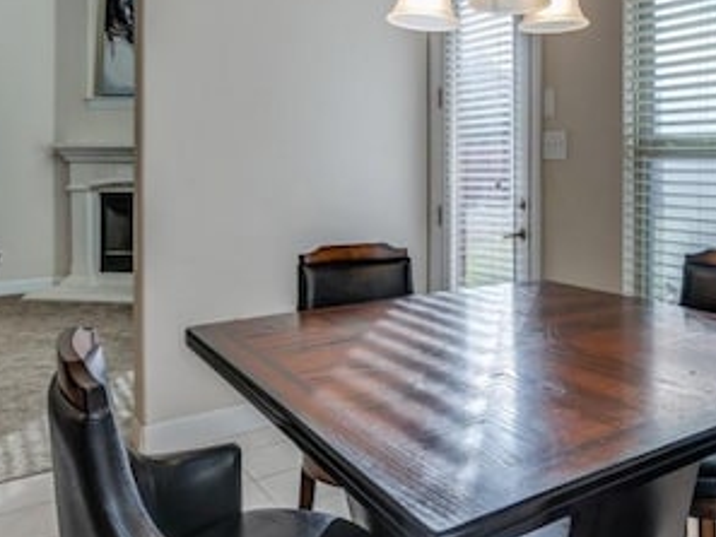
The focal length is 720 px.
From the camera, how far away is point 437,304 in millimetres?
2147

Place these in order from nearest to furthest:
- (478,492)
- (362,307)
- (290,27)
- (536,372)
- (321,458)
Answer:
1. (478,492)
2. (321,458)
3. (536,372)
4. (362,307)
5. (290,27)

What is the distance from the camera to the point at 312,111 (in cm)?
356

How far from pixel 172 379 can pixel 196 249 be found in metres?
0.57

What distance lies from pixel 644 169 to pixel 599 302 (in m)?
0.85

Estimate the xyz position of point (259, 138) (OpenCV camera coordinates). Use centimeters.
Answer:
(-45, -62, 345)

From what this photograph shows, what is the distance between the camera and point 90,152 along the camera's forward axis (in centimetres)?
720

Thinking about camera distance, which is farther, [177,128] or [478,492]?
[177,128]

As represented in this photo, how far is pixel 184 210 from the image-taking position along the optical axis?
3.35 m

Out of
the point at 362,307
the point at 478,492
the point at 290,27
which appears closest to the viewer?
the point at 478,492

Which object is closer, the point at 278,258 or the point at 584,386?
the point at 584,386

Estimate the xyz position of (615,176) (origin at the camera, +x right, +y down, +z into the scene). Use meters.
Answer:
(1.03, -0.36, 2.73)

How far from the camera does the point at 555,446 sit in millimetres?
1085

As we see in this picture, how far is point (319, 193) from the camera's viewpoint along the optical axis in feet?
11.9

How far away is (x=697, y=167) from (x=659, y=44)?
0.50 metres

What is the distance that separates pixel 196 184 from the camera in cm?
336

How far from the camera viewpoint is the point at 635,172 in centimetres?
267

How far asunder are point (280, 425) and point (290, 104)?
242 cm

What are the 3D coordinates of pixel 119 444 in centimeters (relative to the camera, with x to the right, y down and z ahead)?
(-32, 24, 115)

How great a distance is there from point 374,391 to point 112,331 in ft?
15.7

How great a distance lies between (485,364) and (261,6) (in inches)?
96.1

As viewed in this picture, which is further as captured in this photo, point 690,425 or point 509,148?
point 509,148

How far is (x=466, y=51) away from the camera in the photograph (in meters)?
3.51
